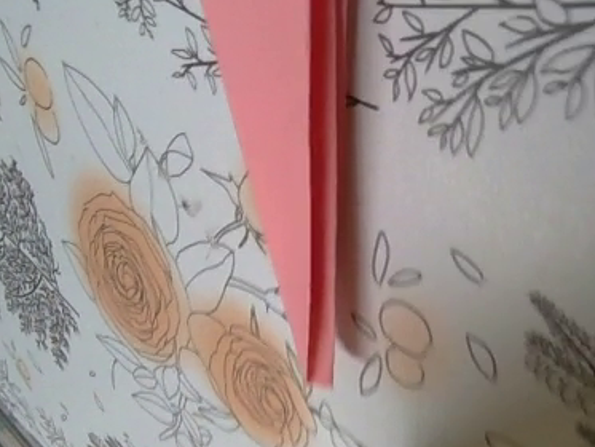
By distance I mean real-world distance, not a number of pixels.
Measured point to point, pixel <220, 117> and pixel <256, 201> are 14 mm apart.
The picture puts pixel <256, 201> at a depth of 98 mm.
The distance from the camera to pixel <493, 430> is 77 mm.
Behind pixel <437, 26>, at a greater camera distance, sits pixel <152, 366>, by 76 mm.
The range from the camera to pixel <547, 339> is 67 mm.
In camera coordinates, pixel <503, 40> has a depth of 62 mm.
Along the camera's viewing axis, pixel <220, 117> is 98 mm out.
